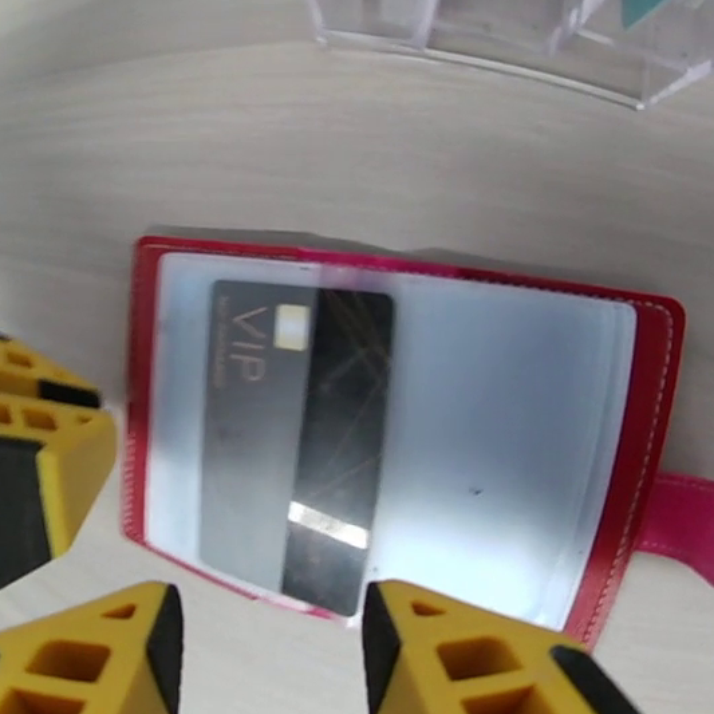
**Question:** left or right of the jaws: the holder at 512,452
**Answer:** Right

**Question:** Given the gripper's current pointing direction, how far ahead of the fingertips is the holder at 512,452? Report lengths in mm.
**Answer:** Around 36 mm

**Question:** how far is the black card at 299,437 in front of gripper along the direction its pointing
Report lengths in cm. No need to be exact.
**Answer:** Around 6 cm

